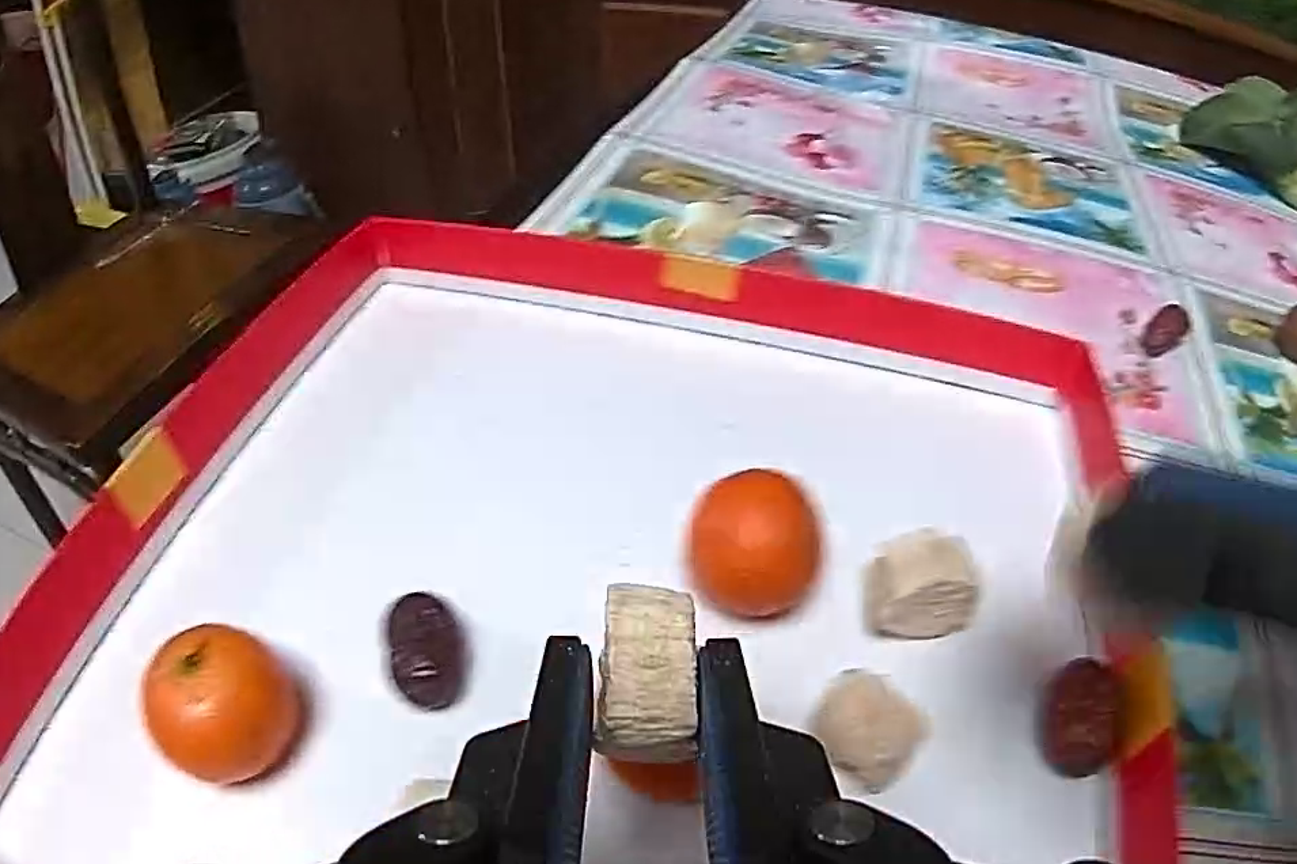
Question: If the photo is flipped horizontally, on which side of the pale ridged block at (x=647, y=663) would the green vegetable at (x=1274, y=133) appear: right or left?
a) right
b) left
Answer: b

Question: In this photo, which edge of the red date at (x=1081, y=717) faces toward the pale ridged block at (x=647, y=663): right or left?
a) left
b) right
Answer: a

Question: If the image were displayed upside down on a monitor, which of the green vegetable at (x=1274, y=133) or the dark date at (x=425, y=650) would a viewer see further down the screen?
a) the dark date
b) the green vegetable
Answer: b

